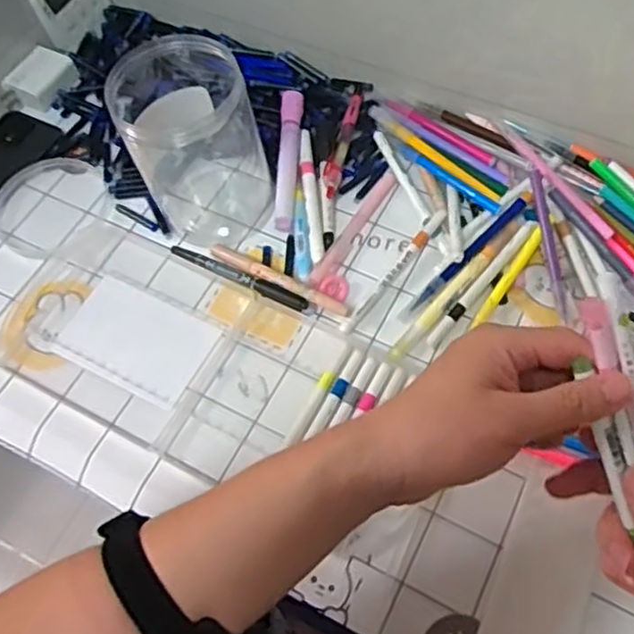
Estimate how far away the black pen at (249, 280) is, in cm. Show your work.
Edges: (174, 246), (309, 309)
Physical size parallel to the image plane ≈ 12.2 cm
Size in pixels = √((309 − 174)² + (309 − 246)²) = 149 px
Focal length ≈ 710 px
Depth = focal length × physical size ÷ size in pixels = 710 × 12.2 ÷ 149 = 58.1 cm
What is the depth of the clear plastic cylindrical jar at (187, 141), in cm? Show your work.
Edges: (146, 42), (245, 241)
Physical size parallel to the image plane ≈ 17.8 cm
Size in pixels = √((245 − 146)² + (241 − 42)²) = 222 px
Depth = focal length × physical size ÷ size in pixels = 710 × 17.8 ÷ 222 = 56.9 cm
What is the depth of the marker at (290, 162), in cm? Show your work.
Edges: (293, 89), (283, 235)
Physical size parallel to the image plane ≈ 12.9 cm
Size in pixels = √((293 − 283)² + (235 − 89)²) = 146 px
Depth = focal length × physical size ÷ size in pixels = 710 × 12.9 ÷ 146 = 62.7 cm
